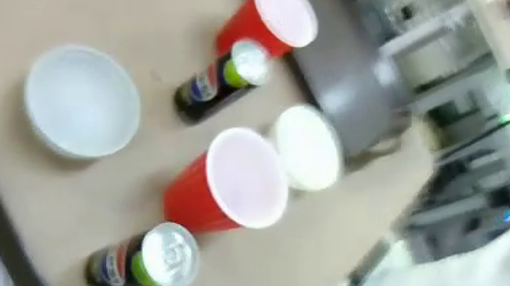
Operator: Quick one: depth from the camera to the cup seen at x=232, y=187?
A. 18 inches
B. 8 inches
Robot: A
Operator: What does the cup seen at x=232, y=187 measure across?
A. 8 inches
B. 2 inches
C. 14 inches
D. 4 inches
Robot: D
